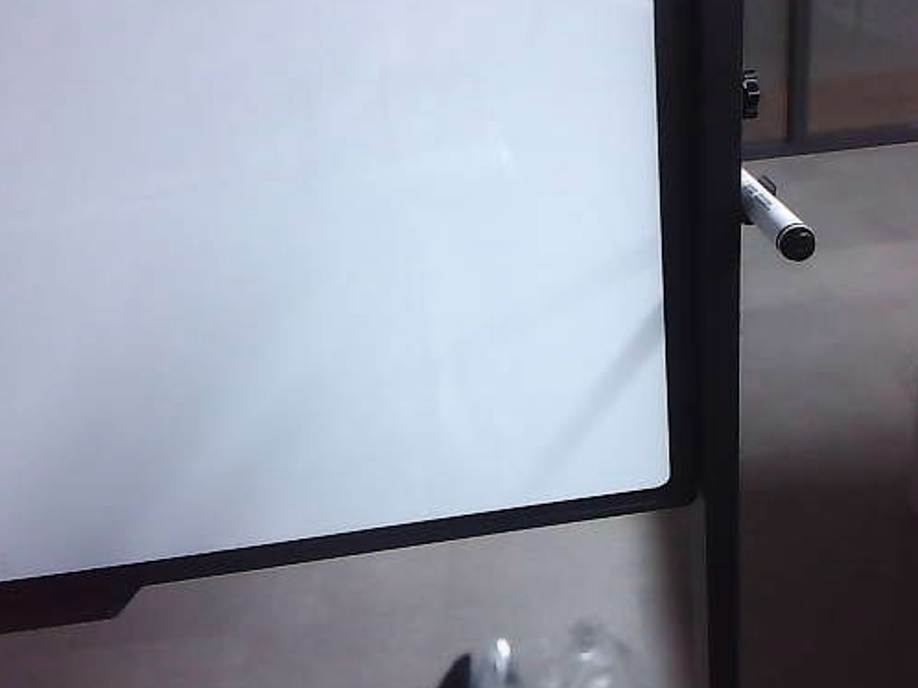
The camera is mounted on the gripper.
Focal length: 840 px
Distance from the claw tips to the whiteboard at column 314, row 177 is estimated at 0.337 m.
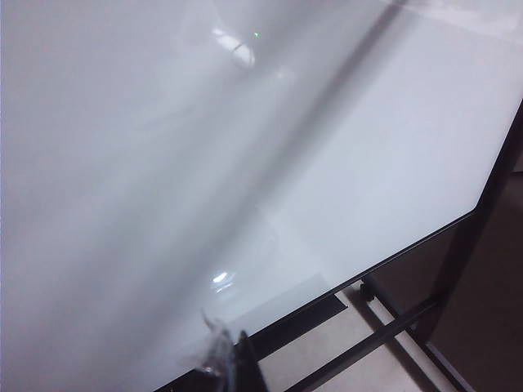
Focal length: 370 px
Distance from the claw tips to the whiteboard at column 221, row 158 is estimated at 0.243 m.
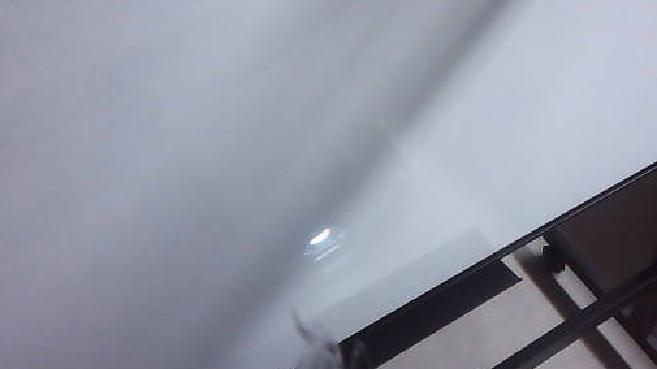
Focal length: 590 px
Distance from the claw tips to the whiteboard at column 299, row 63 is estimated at 0.245 m.
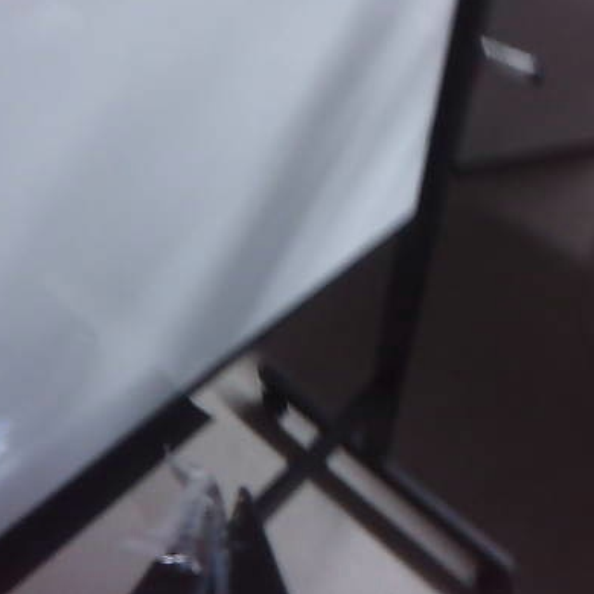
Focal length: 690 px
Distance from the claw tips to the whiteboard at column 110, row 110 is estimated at 0.303 m.
